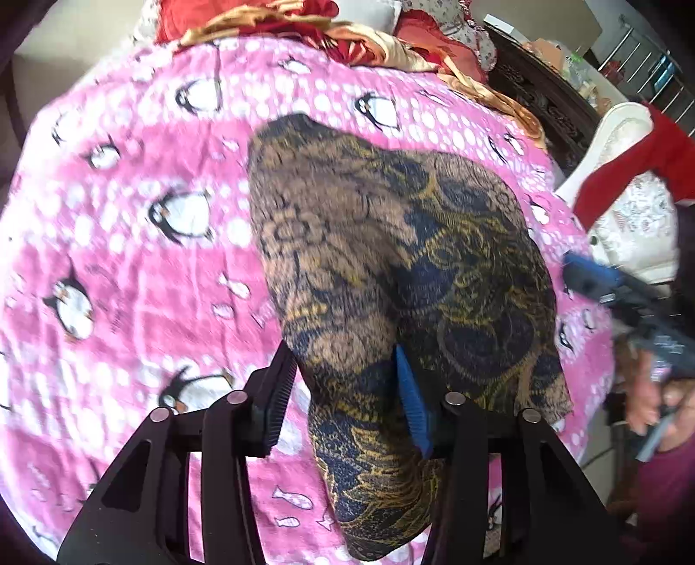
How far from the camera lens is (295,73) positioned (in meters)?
0.23

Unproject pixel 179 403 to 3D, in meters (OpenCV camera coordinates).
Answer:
(-0.096, 0.069, 0.123)

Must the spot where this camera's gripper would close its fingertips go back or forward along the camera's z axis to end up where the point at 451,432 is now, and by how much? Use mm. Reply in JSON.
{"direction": "back", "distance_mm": 65}

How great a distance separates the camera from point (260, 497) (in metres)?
0.12

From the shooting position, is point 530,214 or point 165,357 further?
point 530,214

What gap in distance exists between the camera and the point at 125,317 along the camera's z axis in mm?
128

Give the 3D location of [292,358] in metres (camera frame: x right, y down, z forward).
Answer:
(-0.023, 0.033, 0.116)

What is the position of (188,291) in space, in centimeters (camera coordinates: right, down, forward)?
(-9.8, 0.4, 15.0)

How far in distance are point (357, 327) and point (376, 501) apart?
0.09m

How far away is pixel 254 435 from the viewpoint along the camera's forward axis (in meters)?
0.07

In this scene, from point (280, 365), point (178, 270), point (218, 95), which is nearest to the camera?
point (280, 365)

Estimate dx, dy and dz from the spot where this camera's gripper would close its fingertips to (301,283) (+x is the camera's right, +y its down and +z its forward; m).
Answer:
(-0.020, -0.036, 0.001)

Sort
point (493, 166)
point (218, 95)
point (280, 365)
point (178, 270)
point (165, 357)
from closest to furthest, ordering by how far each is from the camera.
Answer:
1. point (280, 365)
2. point (165, 357)
3. point (178, 270)
4. point (218, 95)
5. point (493, 166)

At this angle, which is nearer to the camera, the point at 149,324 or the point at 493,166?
the point at 149,324

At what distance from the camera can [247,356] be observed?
0.495 feet

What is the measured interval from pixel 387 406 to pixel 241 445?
7.3 cm

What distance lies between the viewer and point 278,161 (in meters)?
0.17

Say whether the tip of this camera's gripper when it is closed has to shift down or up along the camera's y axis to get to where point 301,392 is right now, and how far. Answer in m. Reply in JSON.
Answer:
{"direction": "down", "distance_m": 0.029}

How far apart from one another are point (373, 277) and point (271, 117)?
0.641ft

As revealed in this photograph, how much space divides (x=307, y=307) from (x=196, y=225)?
0.11 meters

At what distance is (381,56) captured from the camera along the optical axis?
0.28 meters

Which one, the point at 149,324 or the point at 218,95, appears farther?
the point at 218,95

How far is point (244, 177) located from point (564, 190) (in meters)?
0.85

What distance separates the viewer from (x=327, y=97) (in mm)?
242

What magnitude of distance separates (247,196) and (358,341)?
141 mm

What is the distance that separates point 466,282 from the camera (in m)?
0.17

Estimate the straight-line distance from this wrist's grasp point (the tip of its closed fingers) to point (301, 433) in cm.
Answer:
6.0
